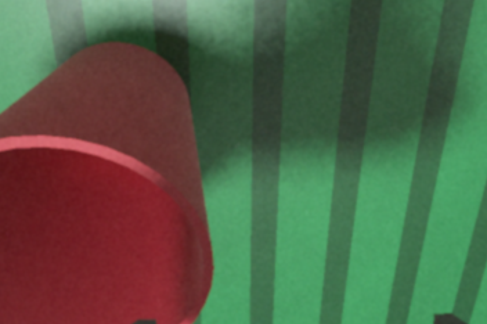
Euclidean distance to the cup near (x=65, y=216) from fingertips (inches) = 4.8
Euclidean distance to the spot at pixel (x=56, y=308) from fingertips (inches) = 3.7
